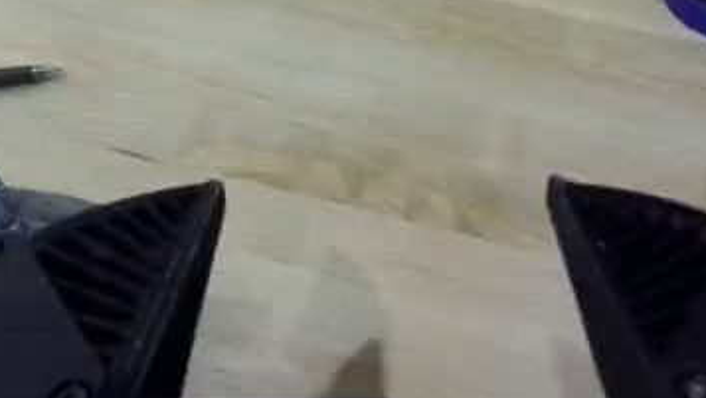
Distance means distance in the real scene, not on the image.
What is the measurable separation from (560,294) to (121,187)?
0.283 meters

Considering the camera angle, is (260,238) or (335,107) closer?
(260,238)

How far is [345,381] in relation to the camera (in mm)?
421

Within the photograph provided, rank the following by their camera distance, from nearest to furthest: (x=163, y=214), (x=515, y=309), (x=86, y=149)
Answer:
(x=163, y=214) → (x=515, y=309) → (x=86, y=149)

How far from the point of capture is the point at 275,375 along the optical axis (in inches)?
16.71

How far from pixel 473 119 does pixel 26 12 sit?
1.097 ft

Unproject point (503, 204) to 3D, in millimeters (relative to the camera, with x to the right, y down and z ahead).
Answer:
(95, 3, 457)

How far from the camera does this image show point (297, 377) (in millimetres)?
423

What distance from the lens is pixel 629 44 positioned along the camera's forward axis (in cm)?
49.9

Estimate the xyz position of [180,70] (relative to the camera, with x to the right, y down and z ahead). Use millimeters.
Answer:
(-120, -90, 504)

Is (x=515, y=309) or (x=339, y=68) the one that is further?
(x=339, y=68)

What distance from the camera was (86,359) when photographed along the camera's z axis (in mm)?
120

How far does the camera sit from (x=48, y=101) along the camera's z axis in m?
0.499

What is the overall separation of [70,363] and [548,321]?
0.351 meters

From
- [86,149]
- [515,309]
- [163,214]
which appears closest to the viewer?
[163,214]

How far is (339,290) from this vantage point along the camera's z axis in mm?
441

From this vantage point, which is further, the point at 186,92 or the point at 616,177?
the point at 186,92

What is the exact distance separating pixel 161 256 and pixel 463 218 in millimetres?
319

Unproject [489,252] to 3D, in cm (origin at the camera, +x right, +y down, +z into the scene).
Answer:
(8.4, 3.2, 44.6)

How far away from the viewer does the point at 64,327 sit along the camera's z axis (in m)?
0.127

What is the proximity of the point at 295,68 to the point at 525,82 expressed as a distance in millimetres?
160

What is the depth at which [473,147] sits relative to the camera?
0.473 m

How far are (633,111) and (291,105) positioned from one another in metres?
0.231
